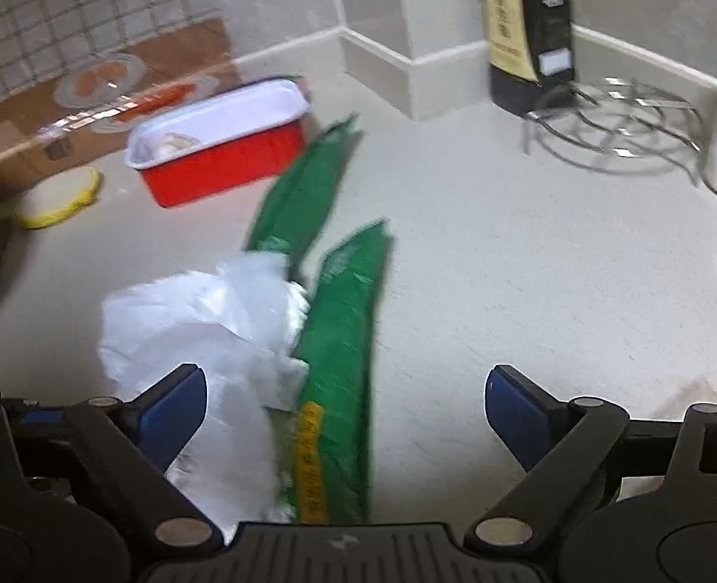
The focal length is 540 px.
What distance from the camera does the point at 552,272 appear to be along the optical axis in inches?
13.22

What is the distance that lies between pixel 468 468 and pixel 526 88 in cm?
36.8

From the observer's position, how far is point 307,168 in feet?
1.411

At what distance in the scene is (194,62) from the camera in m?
0.608

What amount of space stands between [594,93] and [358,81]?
0.963 ft

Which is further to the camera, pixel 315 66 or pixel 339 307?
pixel 315 66

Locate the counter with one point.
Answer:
(594, 275)

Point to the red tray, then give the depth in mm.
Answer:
[222, 162], 472 mm

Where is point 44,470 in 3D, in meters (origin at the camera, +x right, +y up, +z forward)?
(-0.050, -0.030, 0.074)

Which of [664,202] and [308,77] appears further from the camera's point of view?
[308,77]

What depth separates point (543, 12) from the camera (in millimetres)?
417

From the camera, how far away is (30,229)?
514 millimetres

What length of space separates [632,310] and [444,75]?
0.323m

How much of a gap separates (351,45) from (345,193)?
0.270 metres

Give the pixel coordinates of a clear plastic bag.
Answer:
(222, 334)

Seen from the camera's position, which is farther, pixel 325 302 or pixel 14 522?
pixel 325 302

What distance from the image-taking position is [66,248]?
0.473 metres

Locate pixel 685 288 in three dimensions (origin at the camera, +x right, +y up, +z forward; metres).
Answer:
(0.207, -0.002, 0.301)

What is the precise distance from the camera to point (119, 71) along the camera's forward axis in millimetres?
578

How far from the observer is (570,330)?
30.0 cm
